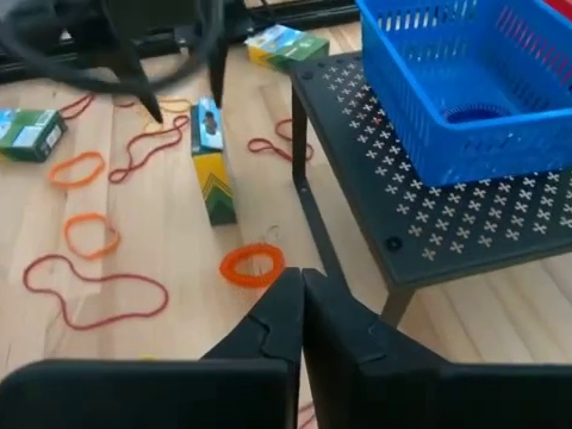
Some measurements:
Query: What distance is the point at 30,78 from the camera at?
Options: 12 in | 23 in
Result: 23 in
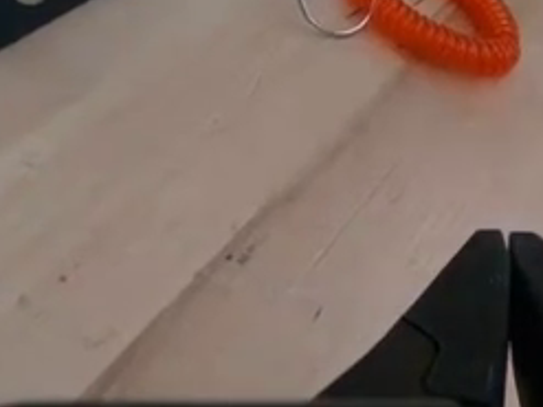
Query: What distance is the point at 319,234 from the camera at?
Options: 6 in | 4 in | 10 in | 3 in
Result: 6 in
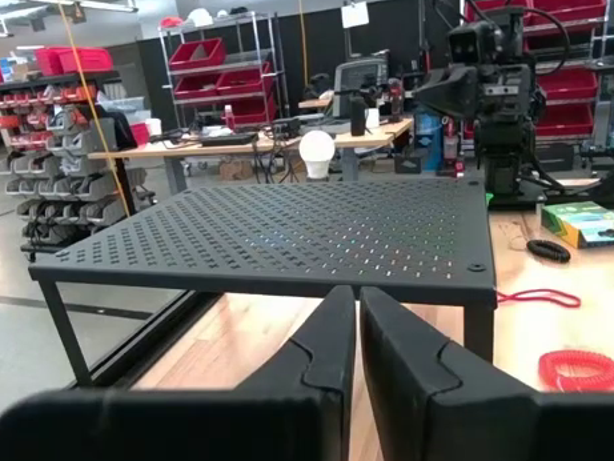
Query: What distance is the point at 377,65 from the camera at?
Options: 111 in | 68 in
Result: 111 in
